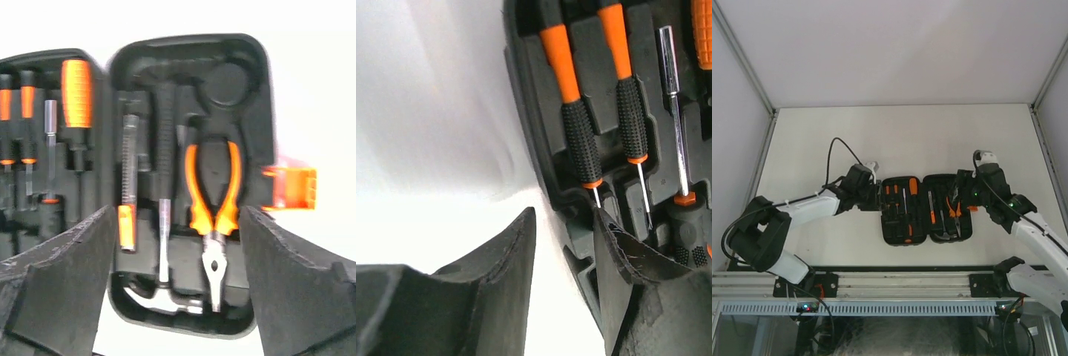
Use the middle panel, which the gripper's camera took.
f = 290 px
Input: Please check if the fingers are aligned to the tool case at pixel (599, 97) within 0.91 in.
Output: No
